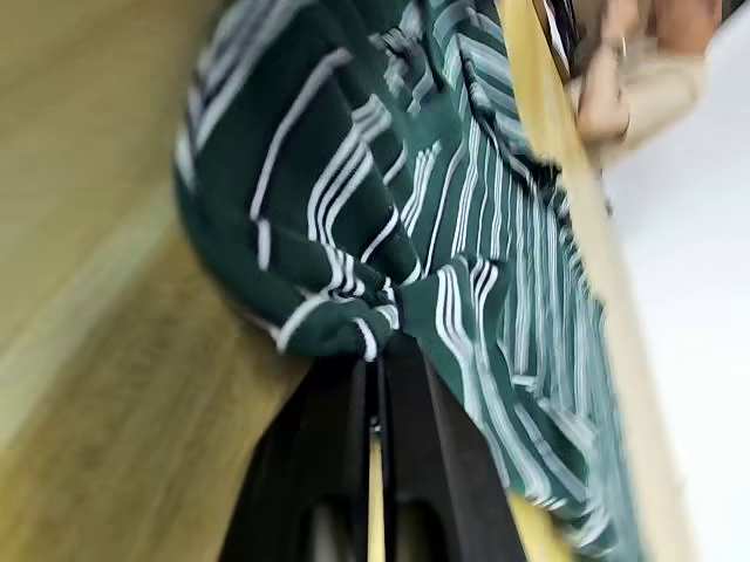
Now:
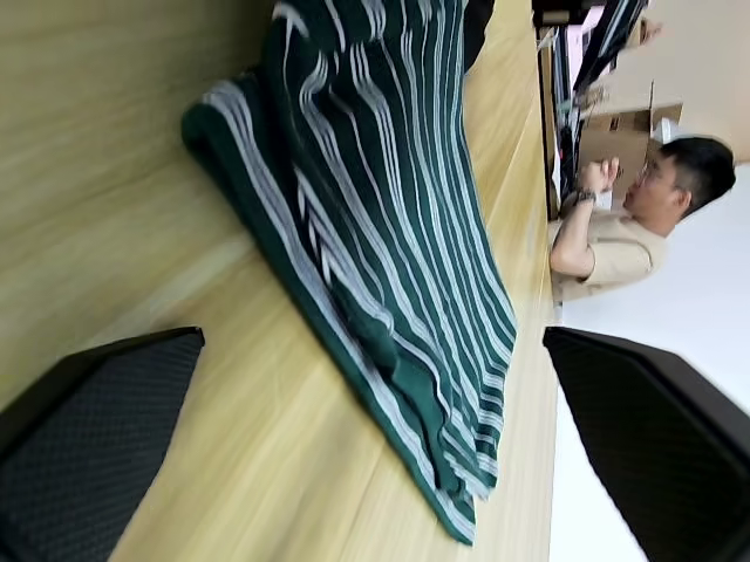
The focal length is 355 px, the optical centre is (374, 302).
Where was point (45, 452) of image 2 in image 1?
on the gripper
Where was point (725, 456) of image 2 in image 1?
on the gripper
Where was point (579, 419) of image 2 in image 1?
on the gripper
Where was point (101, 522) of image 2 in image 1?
on the gripper
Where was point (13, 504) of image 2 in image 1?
on the gripper
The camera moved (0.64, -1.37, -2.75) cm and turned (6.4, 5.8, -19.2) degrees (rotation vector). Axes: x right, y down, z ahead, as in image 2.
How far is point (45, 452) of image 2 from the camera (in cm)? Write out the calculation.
Match in image 1: it moves with the camera, so can't triangulate
Depth ≈ 4.9 cm
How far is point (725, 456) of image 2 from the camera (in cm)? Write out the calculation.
Match in image 1: it moves with the camera, so can't triangulate
Depth ≈ 4.6 cm
